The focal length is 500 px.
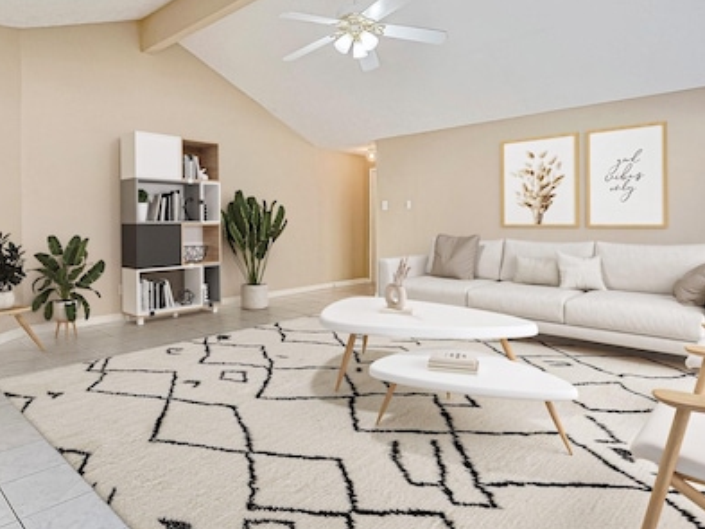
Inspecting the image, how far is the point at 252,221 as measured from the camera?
5988 mm

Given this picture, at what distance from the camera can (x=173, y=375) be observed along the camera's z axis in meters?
3.39

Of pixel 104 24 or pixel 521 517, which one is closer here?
pixel 521 517

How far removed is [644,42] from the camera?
3.91 m

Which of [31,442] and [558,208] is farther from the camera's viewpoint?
[558,208]

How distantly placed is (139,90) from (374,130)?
9.40 feet

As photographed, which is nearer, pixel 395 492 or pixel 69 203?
pixel 395 492

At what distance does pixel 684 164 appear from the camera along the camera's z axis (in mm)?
4481

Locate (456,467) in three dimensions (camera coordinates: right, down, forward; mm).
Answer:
(432, 839, 2194)

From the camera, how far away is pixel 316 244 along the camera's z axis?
7.42 m

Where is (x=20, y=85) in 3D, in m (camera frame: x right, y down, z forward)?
(-2.99, -1.62, 4.32)

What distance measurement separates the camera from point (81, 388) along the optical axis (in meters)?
3.14

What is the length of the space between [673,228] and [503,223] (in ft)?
5.30

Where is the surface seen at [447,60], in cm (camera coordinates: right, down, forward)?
(92, -199, 474)

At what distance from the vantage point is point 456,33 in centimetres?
431

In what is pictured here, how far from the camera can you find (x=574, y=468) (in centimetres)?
219

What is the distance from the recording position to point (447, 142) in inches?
240

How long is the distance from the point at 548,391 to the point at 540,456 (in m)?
0.34

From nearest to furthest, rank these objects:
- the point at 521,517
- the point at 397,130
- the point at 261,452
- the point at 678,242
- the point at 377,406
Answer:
the point at 521,517, the point at 261,452, the point at 377,406, the point at 678,242, the point at 397,130

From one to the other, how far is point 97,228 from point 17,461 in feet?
10.7

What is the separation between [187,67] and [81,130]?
1528mm

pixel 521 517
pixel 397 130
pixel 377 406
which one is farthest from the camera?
pixel 397 130

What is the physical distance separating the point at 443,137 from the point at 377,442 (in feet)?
14.9
